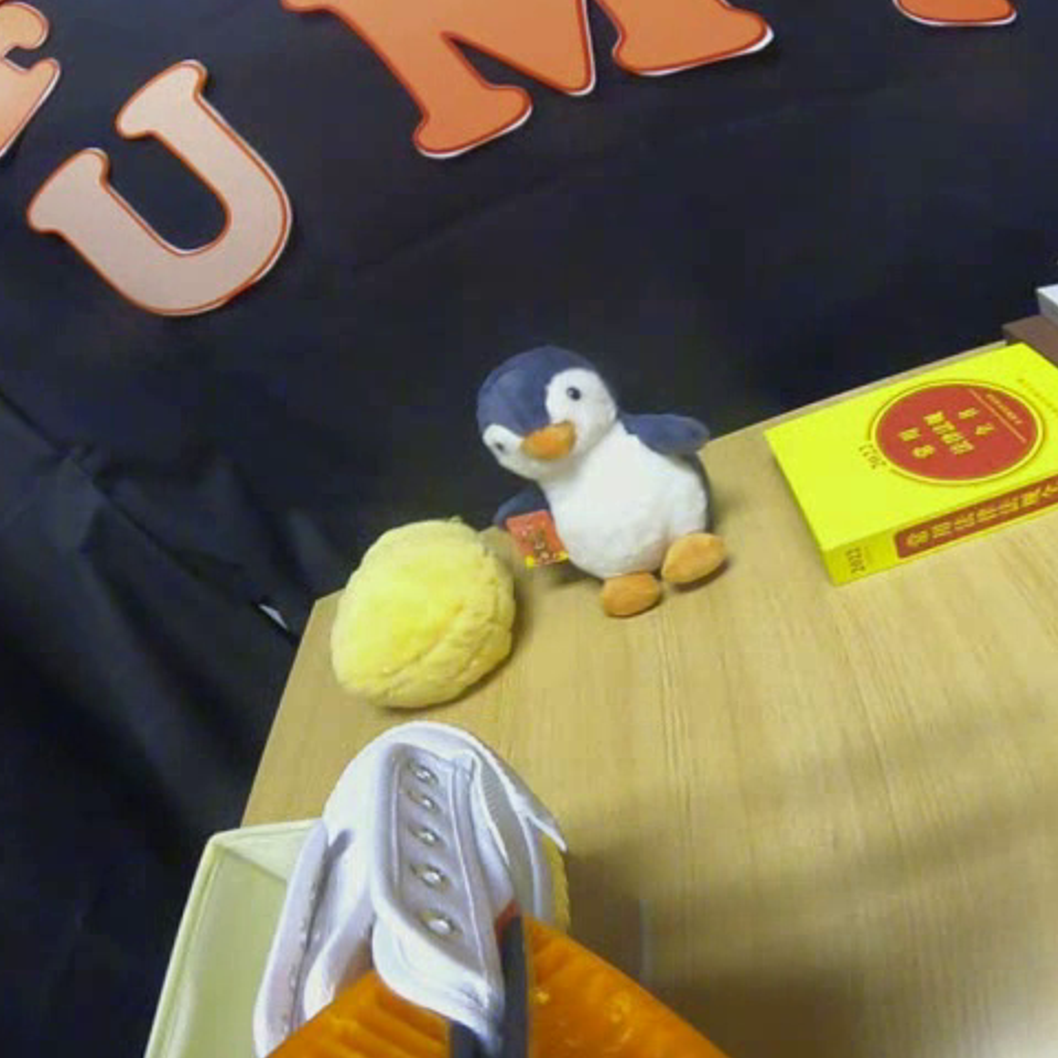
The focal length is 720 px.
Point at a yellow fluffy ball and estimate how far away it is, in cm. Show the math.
Pixel: (424, 613)
Edges: (329, 614), (519, 614)
Apparent size = 519 − 329 = 190 px
Real size ≈ 15.2 cm
Distance = focal length × real size / apparent size = 720 × 15.2 / 190 = 57.6 cm
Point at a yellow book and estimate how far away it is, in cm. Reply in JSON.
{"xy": [948, 457], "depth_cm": 43.8}
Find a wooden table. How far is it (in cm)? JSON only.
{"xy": [926, 754], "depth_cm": 35.2}
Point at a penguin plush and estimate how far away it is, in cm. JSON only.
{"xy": [596, 479], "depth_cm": 51.6}
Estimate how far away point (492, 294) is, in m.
0.67
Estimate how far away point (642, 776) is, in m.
0.45
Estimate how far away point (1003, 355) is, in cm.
47.0
